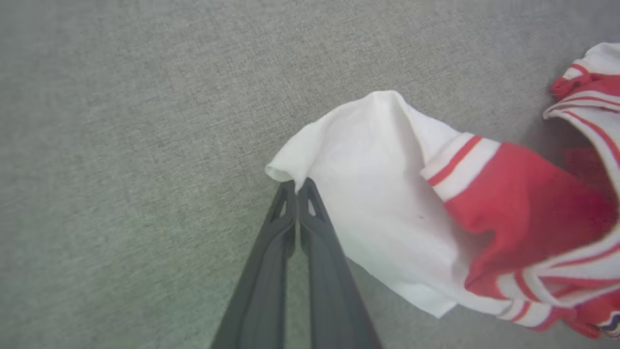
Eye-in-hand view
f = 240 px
[request] Camera distance of pixel (494, 59) in mm? Format: JSON
[reply] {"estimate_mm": 154}
[request] Please tell me the depth of pixel (90, 165) as seen from the camera. (Unit: mm) Format: JSON
[reply] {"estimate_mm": 114}
[request] Compute the depth of pixel (283, 116) in camera coordinates. (Unit: mm) Format: JSON
[reply] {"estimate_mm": 129}
